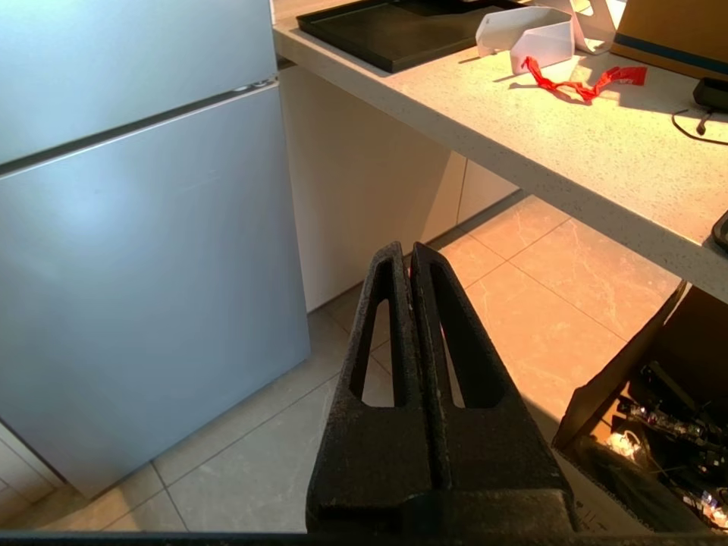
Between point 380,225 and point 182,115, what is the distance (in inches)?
26.85

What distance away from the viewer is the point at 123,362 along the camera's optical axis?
91.2cm

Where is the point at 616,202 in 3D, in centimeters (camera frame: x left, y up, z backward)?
(-24.2, 6.8, -46.5)

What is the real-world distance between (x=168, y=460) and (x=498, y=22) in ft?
3.689

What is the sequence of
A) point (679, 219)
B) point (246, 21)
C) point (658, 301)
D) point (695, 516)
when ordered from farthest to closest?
point (658, 301) > point (695, 516) > point (246, 21) > point (679, 219)

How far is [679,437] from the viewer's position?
1.023 m

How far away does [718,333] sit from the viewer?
102.6 cm

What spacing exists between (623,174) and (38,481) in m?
1.239

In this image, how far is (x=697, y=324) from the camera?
41.26 inches

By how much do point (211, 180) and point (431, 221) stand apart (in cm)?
79.8

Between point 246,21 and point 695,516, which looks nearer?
point 246,21

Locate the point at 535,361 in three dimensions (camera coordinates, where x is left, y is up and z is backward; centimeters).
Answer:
(-46.3, -23.8, -131.3)

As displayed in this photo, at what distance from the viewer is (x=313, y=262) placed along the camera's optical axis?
1.230 meters

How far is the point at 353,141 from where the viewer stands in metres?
1.088

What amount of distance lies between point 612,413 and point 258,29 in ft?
3.651

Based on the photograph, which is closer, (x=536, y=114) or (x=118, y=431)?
(x=536, y=114)

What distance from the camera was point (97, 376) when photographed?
2.925 ft

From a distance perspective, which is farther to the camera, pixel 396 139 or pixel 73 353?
pixel 396 139

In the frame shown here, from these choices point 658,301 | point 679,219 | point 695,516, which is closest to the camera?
point 679,219

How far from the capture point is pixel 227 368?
44.01 inches

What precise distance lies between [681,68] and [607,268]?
38.50 inches

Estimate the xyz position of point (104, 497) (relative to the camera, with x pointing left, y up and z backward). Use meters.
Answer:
(0.579, -0.500, -1.082)

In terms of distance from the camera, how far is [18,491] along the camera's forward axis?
3.358ft
